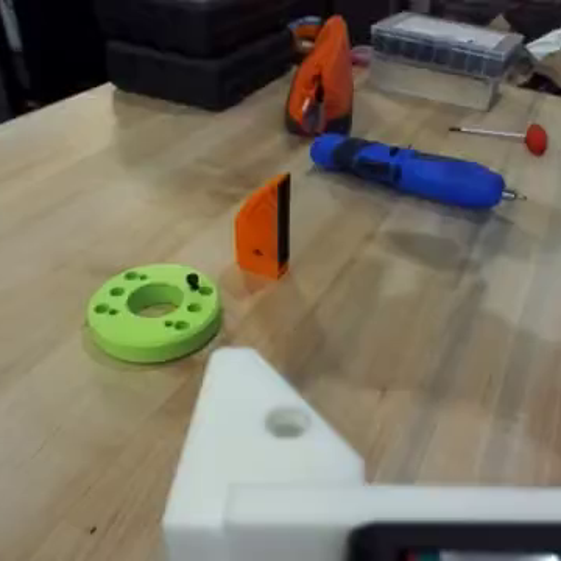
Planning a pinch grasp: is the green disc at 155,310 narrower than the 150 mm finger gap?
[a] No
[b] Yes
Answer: [b] Yes
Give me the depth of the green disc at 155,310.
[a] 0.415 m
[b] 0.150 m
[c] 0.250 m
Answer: [a] 0.415 m
